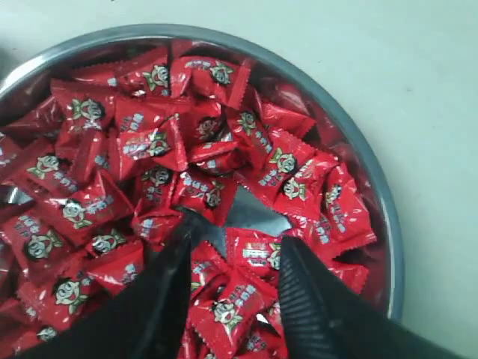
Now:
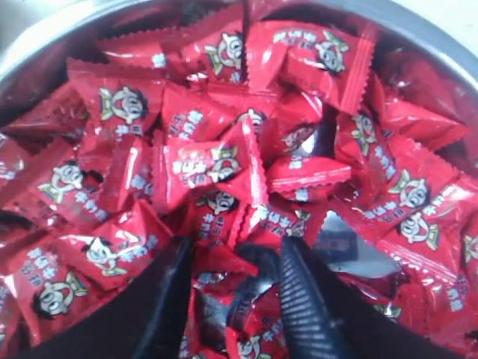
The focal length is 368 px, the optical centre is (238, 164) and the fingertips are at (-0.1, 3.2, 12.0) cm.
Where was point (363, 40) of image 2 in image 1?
[243, 67]
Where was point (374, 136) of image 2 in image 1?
[254, 125]
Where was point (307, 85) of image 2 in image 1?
[207, 92]
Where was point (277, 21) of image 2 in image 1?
[188, 56]
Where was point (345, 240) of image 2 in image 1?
[251, 206]
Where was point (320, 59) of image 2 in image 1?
[213, 76]
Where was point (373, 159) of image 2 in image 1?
[254, 138]
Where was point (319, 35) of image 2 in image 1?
[213, 63]
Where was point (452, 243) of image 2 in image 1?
[316, 196]
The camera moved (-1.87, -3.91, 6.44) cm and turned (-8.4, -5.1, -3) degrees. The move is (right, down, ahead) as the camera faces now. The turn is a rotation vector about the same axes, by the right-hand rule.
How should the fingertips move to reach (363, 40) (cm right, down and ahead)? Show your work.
In image 1: (243, 67)
Lens distortion: small
Without the rotation = (243, 67) rotated by (8.4, 5.1, 3) degrees = (284, 7)
Shift in x = 284 - 363 = -79 px
Pixels from centre = 284 - 238 = 46 px
Depth = (focal length * move right - pixels from centre * move ahead) / shift = (368 * (-1.87) - 46 * 6.44) / (-79) = (-688.16 - 296.24) / (-79) = -984.4 / (-79) = 12.5 cm
Right of the camera = (x - centre x) * depth / focal length = (363 - 238) * 12.5 / 368 = 4.2 cm
Down from the camera = (y - centre y) * depth / focal length = (40 - 164) * 12.5 / 368 = -4.2 cm
From the fingertips = (right, down, depth) - fingertips = (4.2, -4.2, 12.5) - (-0.1, 3.2, 12.0) = (4.3, -7.4, 0.5) cm
Between the fingers? no
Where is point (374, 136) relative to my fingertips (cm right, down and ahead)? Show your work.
In image 1: (254, 125)
Lens distortion: small
Without the rotation = (254, 125) rotated by (8.4, 5.1, 3) degrees = (292, 70)
Shift in x = 292 - 374 = -82 px
Pixels from centre = 292 - 238 = 54 px
Depth = (focal length * move right - pixels from centre * move ahead) / shift = (368 * (-1.87) - 54 * 6.44) / (-82) = (-688.16 - 347.76) / (-82) = -1035.92 / (-82) = 12.6 cm
Right of the camera = (x - centre x) * depth / focal length = (374 - 238) * 12.6 / 368 = 4.7 cm
Down from the camera = (y - centre y) * depth / focal length = (136 - 164) * 12.6 / 368 = -1.0 cm
From the fingertips = (right, down, depth) - fingertips = (4.7, -1.0, 12.6) - (-0.1, 3.2, 12.0) = (4.8, -4.2, 0.6) cm
Between the fingers? no
